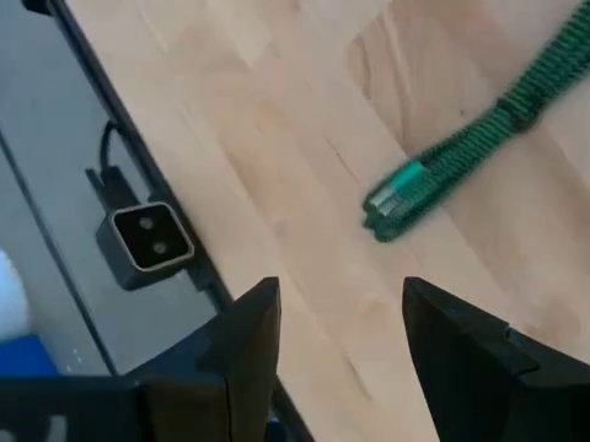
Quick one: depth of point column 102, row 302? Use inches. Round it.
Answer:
76 in
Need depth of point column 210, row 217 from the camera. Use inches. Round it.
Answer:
10 in
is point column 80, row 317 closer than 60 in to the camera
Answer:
no
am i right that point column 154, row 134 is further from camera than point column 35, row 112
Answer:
no
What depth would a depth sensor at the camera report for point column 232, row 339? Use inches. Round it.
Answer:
3 in
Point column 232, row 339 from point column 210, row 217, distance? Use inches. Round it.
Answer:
8 in
